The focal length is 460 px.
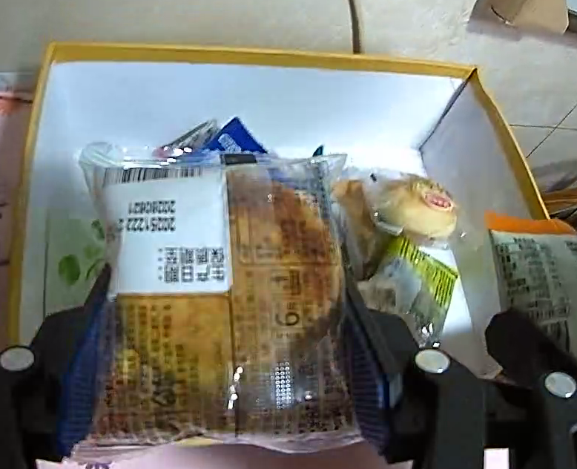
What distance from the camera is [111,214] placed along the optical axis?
104 mm

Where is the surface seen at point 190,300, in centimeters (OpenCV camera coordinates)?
(-2.0, 1.4, 9.4)

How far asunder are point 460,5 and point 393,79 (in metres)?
0.160

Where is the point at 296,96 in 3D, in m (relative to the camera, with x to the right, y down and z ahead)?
(0.007, -0.100, 0.326)

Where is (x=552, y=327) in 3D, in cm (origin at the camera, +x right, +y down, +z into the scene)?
(8.8, 3.4, 13.2)

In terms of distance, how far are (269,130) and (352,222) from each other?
0.323ft

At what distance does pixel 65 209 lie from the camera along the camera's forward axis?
0.277 meters

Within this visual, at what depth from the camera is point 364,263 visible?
1.111 feet

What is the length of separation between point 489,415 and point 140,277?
0.076 metres

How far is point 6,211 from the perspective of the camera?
11.89 inches

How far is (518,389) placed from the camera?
8.1 centimetres

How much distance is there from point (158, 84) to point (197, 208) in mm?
218

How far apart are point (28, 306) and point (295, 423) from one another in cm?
16.4

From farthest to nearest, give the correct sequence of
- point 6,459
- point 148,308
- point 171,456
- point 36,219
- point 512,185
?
point 512,185 > point 171,456 > point 36,219 > point 148,308 > point 6,459

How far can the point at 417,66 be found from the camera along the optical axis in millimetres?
315

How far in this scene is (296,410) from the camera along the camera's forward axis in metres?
0.093

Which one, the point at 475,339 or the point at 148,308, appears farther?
the point at 475,339

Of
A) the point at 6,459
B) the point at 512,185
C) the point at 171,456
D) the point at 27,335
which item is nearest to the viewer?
the point at 6,459

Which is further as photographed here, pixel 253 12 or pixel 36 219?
pixel 253 12

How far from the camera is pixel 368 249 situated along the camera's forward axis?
13.46 inches

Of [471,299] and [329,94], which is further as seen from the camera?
[471,299]

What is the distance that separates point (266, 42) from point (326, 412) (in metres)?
0.377

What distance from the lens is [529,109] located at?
59.5 cm
